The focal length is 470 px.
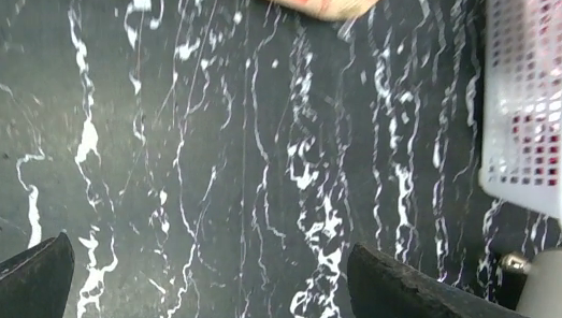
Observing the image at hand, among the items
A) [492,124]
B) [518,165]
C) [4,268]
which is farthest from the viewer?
[492,124]

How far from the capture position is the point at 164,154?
0.335 meters

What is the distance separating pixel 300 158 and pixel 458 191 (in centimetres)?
22.8

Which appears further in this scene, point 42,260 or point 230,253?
point 230,253

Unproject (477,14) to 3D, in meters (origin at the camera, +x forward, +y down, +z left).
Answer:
(0.559, -0.159, -0.214)

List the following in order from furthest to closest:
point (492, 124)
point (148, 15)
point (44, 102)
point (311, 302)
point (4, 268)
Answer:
point (492, 124) > point (311, 302) > point (148, 15) > point (44, 102) > point (4, 268)

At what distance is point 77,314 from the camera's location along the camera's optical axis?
11.65 inches

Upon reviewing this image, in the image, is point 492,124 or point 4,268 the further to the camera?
point 492,124

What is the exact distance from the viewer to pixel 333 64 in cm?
43.3

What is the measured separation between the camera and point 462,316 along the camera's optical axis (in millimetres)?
85

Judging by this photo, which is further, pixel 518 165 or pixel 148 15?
pixel 518 165

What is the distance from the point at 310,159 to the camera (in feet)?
1.371

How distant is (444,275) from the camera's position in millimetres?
537

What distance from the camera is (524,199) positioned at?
19.96 inches

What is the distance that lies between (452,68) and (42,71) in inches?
16.59

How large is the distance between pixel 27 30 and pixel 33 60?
1.9 centimetres

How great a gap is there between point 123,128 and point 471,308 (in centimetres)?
27.2

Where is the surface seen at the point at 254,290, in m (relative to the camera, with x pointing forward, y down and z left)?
(0.384, 0.110, 0.023)

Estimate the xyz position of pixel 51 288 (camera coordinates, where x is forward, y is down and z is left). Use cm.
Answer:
(11.9, 3.6, 6.3)

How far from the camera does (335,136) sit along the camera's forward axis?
1.431ft

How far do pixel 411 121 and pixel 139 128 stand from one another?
0.289m

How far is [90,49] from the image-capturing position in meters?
0.301

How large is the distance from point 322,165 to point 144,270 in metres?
0.185
